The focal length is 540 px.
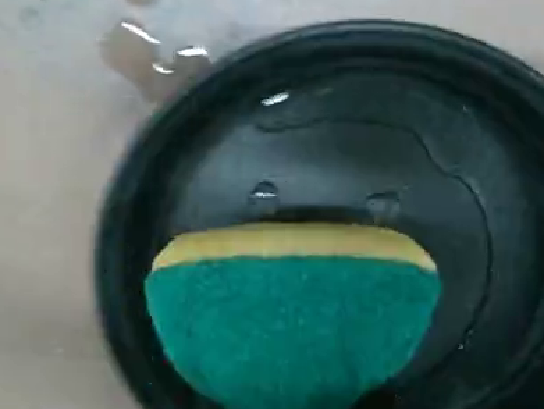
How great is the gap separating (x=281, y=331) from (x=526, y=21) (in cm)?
11.7

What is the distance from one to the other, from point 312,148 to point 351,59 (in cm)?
3.3

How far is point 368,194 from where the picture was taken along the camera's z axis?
0.579 feet

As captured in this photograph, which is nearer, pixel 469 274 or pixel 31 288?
pixel 469 274

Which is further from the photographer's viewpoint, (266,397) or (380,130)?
(380,130)

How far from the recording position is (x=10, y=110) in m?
0.19

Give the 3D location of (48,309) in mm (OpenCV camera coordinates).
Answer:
(-84, 40, 211)

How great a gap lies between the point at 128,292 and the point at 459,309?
4.45 inches

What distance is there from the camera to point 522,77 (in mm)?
138

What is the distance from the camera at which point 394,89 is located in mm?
163

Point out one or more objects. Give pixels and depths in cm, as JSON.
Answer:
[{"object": "sponge", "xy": [288, 324], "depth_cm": 12.0}, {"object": "black pan", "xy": [497, 241], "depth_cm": 17.4}]

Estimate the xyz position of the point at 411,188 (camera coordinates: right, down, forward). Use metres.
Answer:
(0.046, -0.005, 0.174)

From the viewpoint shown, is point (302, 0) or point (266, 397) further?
point (302, 0)

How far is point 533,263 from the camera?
6.77 inches

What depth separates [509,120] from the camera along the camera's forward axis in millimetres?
154

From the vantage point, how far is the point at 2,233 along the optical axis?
204 mm

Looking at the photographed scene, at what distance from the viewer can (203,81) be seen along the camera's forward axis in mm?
151

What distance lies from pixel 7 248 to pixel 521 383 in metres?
0.19
